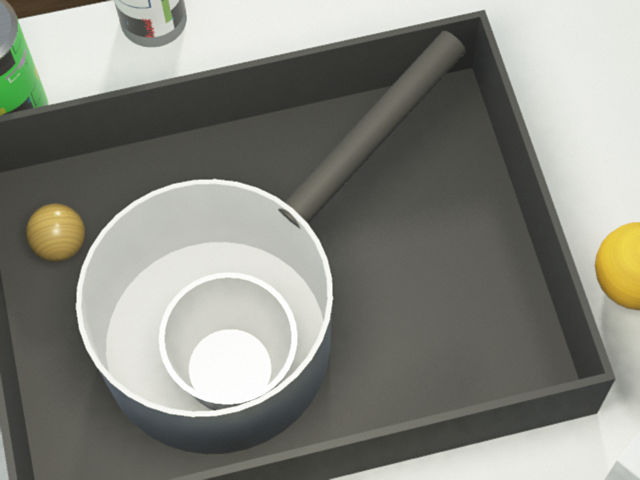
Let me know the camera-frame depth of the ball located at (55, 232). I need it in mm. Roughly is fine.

1016

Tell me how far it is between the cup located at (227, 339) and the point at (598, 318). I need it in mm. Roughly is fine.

270

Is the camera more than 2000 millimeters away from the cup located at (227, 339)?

no

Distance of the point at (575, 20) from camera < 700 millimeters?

no

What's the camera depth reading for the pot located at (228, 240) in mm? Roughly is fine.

1047

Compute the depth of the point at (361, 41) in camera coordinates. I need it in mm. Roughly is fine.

1042

